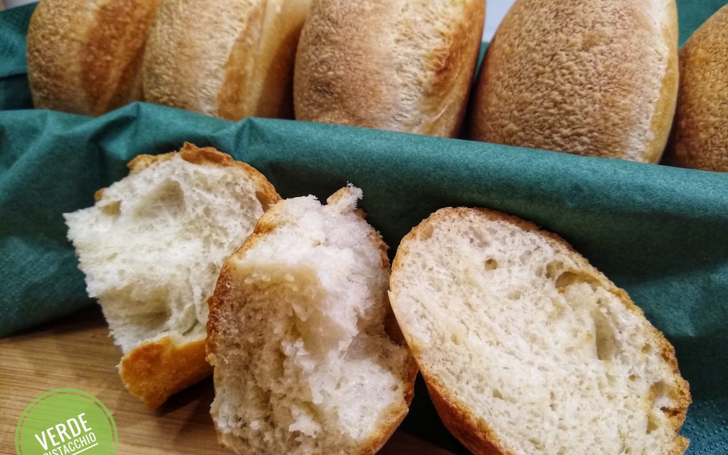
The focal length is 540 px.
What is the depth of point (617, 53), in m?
0.16
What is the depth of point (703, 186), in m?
0.15
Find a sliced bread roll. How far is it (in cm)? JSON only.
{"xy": [532, 341], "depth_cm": 14.9}
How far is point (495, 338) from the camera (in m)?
0.15
